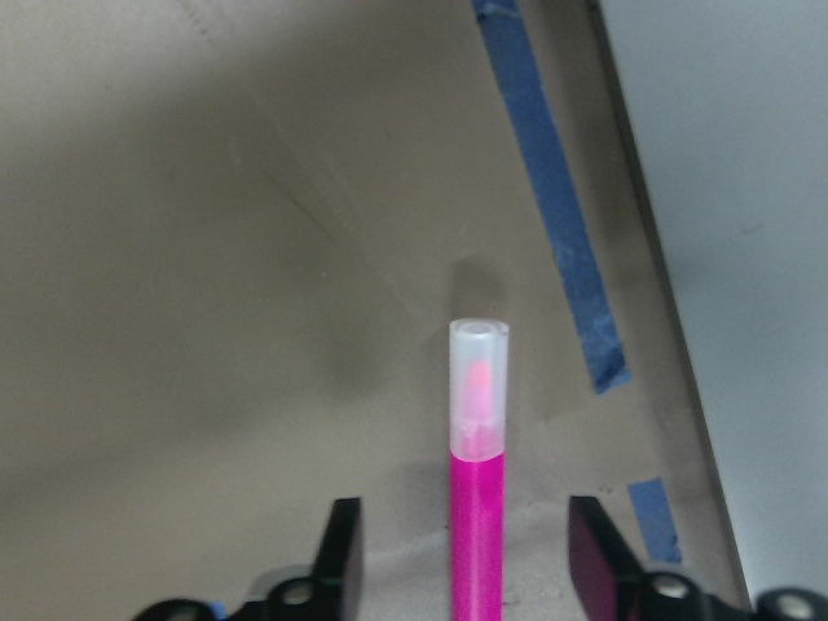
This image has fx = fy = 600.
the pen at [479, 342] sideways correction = Right 0.4cm.
